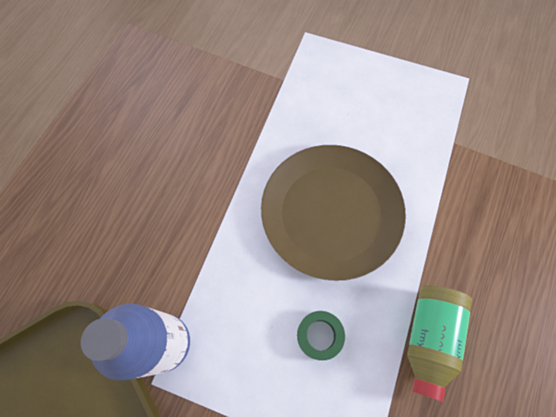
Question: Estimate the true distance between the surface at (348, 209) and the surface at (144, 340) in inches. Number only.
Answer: 11.2

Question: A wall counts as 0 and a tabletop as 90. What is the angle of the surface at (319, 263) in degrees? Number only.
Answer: 64

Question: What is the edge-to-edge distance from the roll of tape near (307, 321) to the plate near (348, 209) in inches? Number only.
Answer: 1.4

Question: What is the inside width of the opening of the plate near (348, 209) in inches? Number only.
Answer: 6.9

